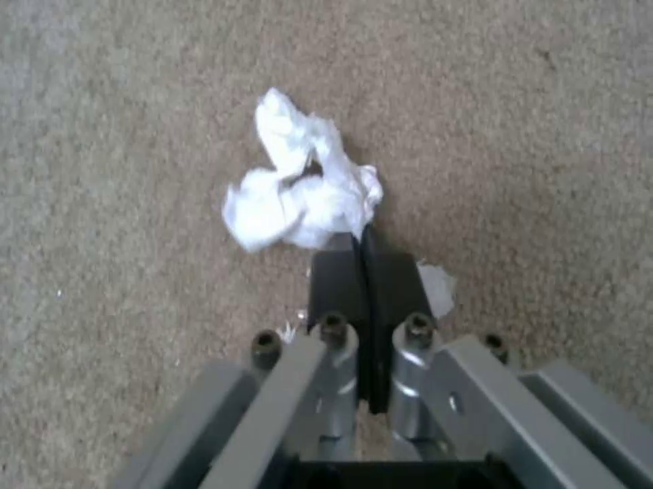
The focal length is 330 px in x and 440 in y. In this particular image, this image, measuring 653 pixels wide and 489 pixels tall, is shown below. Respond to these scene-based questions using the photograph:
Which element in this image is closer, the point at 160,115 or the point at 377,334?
the point at 377,334

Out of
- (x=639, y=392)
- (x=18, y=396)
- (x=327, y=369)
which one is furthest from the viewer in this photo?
(x=18, y=396)

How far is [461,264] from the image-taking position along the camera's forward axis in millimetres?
125

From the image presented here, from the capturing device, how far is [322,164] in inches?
5.22

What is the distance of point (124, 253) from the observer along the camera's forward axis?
14.4cm

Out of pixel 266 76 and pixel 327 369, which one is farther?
pixel 266 76

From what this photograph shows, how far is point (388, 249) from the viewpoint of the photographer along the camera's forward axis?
4.70 inches

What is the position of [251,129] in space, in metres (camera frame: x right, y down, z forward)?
(-0.033, -0.037, 0.142)

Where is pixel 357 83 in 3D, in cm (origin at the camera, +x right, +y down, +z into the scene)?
(1.2, -5.0, 13.7)

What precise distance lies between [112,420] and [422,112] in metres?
0.160

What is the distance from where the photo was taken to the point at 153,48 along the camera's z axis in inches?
5.98

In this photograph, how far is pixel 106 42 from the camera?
15.6 centimetres

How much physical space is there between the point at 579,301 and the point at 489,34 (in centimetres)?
8.4

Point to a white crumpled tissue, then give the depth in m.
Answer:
(299, 183), 0.134 m

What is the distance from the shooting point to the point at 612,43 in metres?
0.125

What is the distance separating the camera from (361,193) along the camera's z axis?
130 mm

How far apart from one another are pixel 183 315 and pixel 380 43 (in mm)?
119

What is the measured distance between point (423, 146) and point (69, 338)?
163 millimetres
